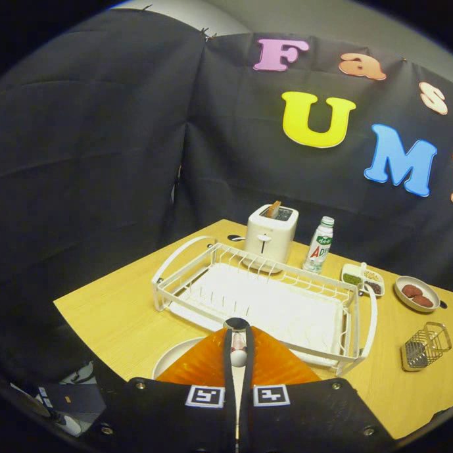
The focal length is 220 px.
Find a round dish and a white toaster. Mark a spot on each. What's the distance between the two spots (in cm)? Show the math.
Round dish: pixel (405, 280), depth ≈ 62.9 cm
White toaster: pixel (271, 231), depth ≈ 54.1 cm
Offset in the image plane ≈ 57.3 cm
Depth offset = 62.9 − 54.1 = 8.8 cm
Distance = √(offset in the image plane² + depth offset²) = √(57.3² + 8.8²) = 58.0 cm
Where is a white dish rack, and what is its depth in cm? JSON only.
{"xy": [300, 304], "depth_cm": 47.8}
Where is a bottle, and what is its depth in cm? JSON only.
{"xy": [320, 242], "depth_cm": 57.4}
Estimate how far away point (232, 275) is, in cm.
55.7
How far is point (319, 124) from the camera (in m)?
0.749
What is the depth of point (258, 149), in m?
0.879
